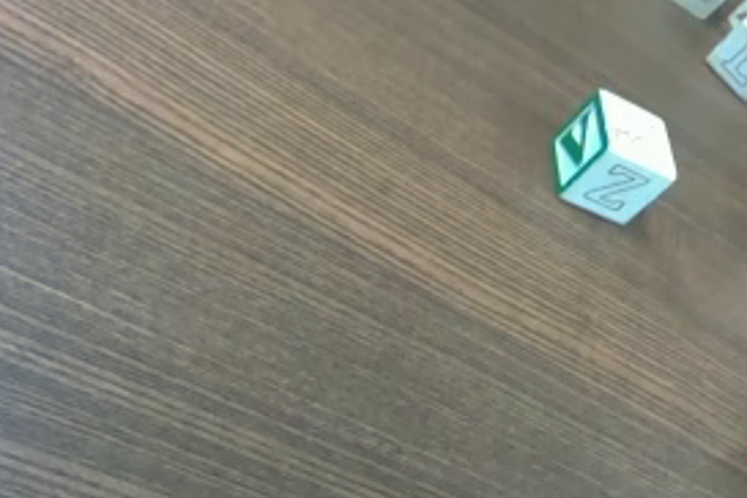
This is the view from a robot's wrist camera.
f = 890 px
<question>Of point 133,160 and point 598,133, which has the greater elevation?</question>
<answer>Point 598,133 is higher.</answer>
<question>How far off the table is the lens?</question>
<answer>It's 17.9 centimetres up.</answer>
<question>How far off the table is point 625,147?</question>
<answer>It's 3.0 centimetres up.</answer>
